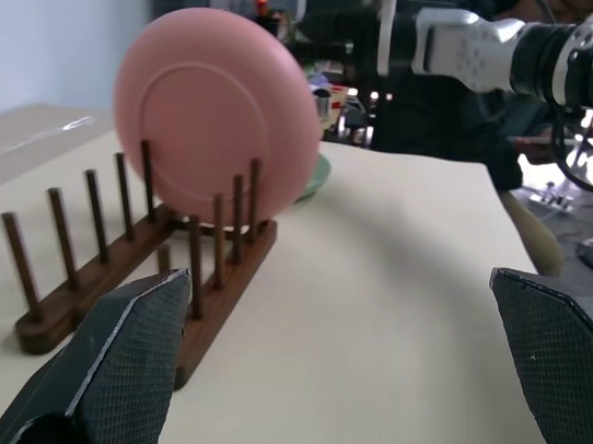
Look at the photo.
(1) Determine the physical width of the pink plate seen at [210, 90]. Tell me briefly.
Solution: It measures about 18 cm.
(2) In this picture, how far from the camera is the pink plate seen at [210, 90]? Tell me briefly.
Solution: I'd estimate 35 cm.
